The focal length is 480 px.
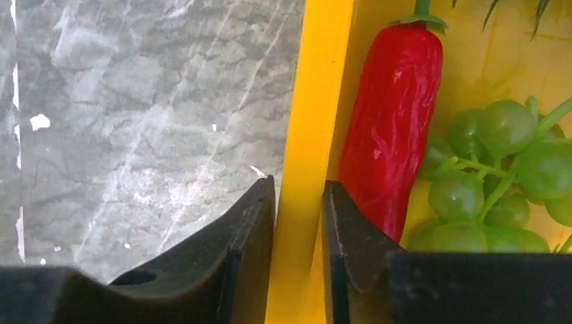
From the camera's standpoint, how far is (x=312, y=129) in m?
0.13

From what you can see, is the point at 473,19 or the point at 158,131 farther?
the point at 158,131

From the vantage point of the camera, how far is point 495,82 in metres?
0.17

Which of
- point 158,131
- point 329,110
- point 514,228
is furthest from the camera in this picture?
point 158,131

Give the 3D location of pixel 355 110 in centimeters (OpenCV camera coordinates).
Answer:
(2.5, -1.8, 16.6)

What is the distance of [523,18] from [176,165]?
0.477ft

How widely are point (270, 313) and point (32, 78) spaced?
0.13 metres

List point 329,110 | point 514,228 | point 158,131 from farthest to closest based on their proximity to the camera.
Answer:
point 158,131 → point 514,228 → point 329,110

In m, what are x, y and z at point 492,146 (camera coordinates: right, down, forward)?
(0.073, -0.005, 0.164)

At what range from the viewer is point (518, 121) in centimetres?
15.8

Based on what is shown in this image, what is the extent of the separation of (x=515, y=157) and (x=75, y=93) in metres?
0.17

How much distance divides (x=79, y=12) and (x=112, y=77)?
0.03 metres

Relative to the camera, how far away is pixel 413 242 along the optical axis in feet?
0.60

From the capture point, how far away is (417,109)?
160mm

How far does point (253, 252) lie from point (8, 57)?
0.14 metres

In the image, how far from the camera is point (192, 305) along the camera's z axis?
5.0 centimetres

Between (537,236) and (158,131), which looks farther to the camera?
(158,131)

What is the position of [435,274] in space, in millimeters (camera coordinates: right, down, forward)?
(10, 8, 33)

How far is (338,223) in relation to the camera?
0.10 m

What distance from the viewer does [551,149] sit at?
15.7 cm

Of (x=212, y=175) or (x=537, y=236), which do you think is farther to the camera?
(x=212, y=175)

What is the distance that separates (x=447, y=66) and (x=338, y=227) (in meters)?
0.10

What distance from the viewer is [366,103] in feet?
0.53
